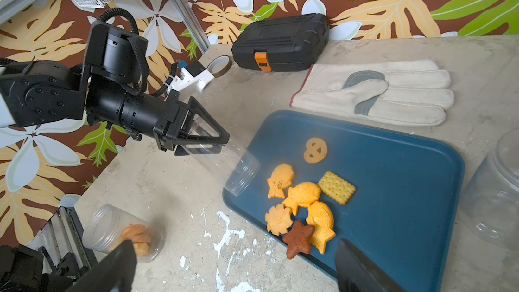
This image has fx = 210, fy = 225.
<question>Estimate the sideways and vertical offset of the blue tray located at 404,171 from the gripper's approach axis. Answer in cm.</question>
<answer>The sideways and vertical offset from the gripper's axis to the blue tray located at 404,171 is 23.9 centimeters to the right and 9.5 centimeters down.</answer>
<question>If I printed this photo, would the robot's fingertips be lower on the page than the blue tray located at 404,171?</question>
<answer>Yes.</answer>
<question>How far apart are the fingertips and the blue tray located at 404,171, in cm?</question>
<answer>31.6 centimeters.</answer>
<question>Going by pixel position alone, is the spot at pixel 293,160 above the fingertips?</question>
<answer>Yes.</answer>
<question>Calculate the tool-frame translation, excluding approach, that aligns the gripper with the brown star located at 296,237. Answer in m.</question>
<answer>Move 0.086 meters to the right and 0.166 meters down.</answer>
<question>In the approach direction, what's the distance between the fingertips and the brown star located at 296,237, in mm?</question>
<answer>I'd say 140 millimeters.</answer>
